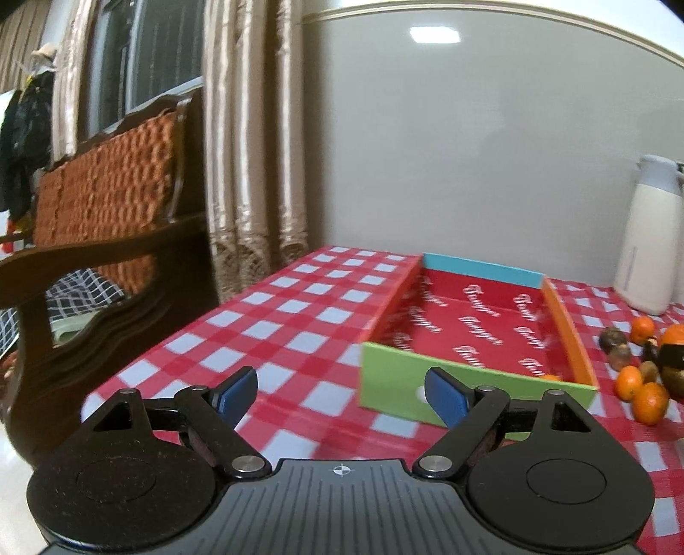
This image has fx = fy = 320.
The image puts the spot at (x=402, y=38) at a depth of 483 millimeters.
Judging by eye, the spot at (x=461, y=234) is 593 millimeters from the camera.
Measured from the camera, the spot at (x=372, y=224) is 663 millimeters away.
